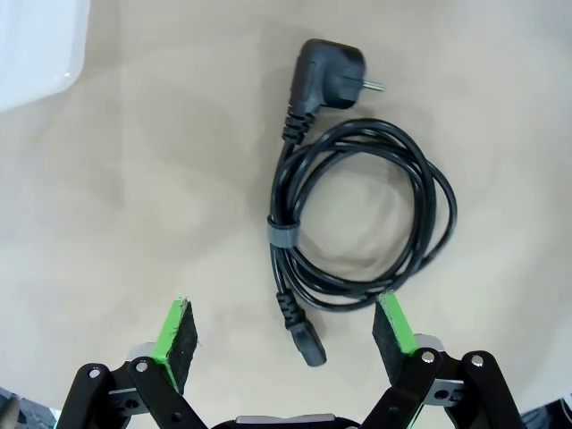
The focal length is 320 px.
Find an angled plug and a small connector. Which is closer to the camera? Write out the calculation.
Angled plug: pixel (330, 73), depth ≈ 15.3 cm
Small connector: pixel (308, 343), depth ≈ 22.5 cm
Comparison: 15.3 < 22.5
Closer: angled plug
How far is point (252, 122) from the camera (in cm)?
18.8
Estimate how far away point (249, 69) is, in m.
0.177
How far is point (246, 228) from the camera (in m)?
0.211
